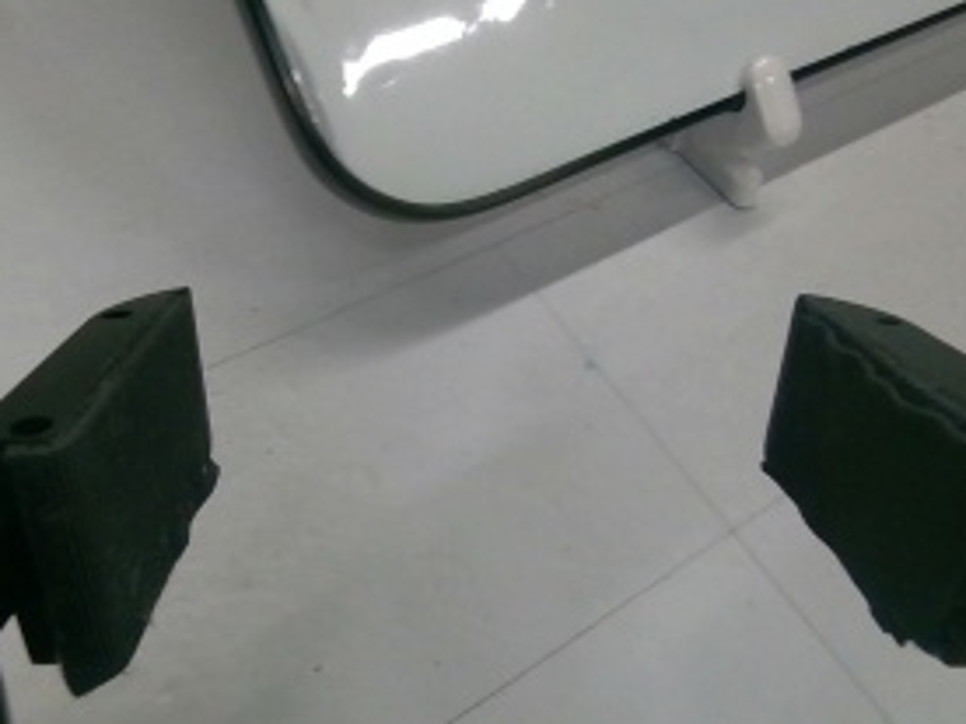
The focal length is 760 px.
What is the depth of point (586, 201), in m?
0.210
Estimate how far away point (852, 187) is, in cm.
22.3
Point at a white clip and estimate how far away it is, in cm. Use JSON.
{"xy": [719, 145], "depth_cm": 20.6}
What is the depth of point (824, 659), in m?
0.152
